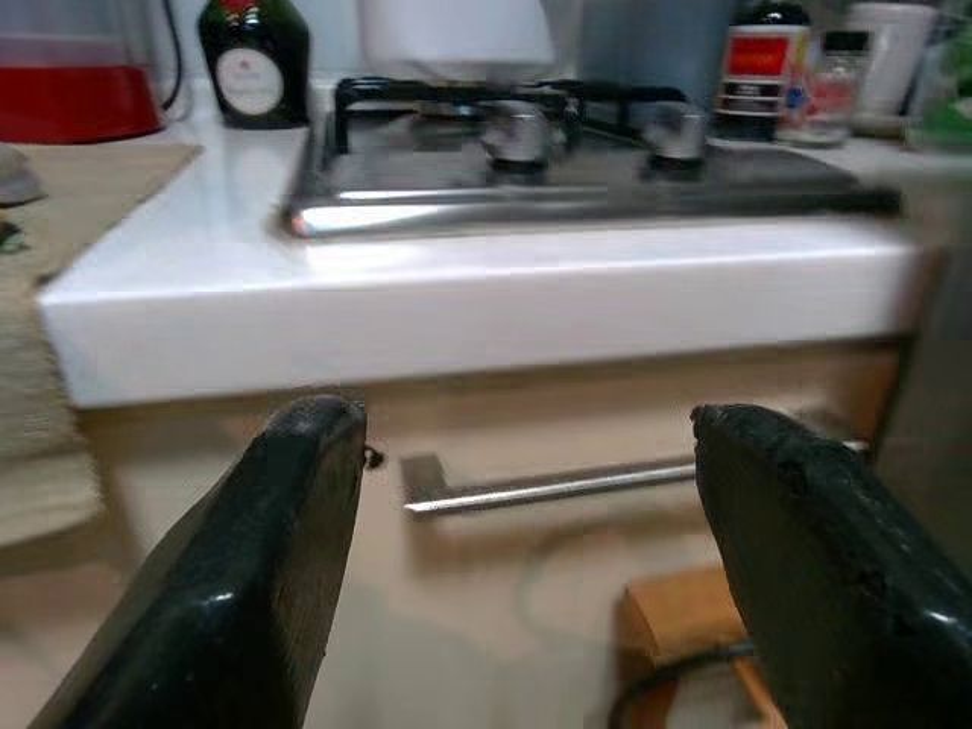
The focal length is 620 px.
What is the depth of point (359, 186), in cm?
25.0
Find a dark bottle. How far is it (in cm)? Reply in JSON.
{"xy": [254, 41], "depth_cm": 53.8}
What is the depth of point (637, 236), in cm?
24.0
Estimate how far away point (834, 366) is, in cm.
26.1
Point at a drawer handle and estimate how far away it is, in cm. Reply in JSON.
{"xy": [430, 497], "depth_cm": 22.7}
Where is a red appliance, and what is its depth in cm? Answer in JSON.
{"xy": [76, 59], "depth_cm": 45.7}
